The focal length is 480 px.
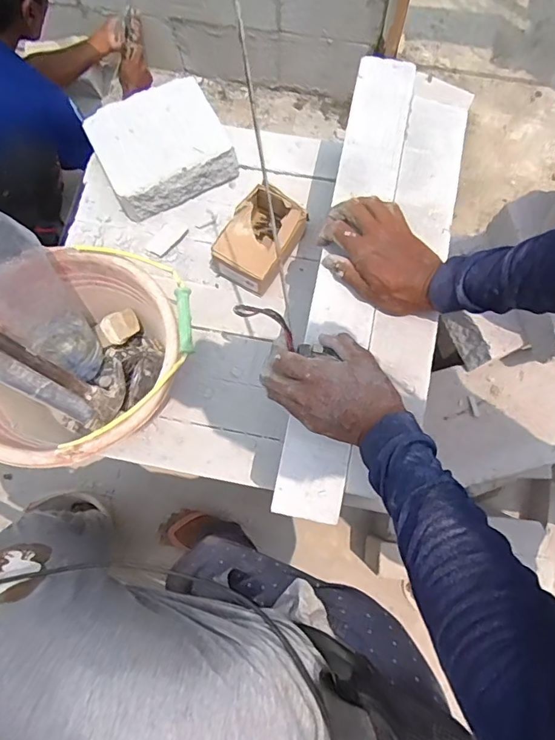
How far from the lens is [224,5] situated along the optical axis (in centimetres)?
127.7

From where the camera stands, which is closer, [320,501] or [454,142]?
[320,501]

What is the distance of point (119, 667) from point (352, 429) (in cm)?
28.8

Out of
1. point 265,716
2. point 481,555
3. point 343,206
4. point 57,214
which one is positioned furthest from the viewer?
point 57,214

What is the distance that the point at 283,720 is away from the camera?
39.0 cm

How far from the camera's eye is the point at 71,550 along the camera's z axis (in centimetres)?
58.2

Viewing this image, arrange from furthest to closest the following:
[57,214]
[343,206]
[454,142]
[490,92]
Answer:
[490,92]
[57,214]
[454,142]
[343,206]

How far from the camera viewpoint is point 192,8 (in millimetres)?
1311

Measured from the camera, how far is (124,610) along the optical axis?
1.597 feet

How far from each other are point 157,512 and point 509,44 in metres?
1.728

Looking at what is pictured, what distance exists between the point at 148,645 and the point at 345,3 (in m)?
1.420

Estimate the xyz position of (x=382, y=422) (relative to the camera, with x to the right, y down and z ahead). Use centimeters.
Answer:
(9.9, 5.0, 45.4)

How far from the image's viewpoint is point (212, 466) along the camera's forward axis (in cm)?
72.5

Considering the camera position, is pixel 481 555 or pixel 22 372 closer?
pixel 481 555

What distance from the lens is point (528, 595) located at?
1.033 feet

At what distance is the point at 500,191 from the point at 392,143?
3.150 feet

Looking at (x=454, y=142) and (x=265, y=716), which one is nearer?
(x=265, y=716)

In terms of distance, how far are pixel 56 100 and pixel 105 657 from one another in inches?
42.30

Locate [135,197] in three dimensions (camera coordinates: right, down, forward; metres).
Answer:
(-0.220, -0.267, 0.749)

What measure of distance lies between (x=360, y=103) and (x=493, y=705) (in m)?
0.648

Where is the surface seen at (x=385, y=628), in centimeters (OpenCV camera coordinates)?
(10.8, 25.7, 48.2)

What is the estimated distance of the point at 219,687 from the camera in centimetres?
40.2

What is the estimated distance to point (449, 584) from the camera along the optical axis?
12.85 inches
